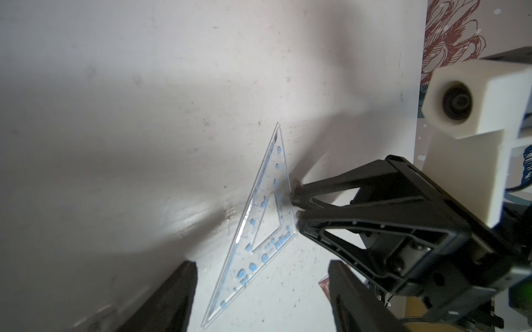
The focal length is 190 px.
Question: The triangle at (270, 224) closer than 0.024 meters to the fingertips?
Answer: No.

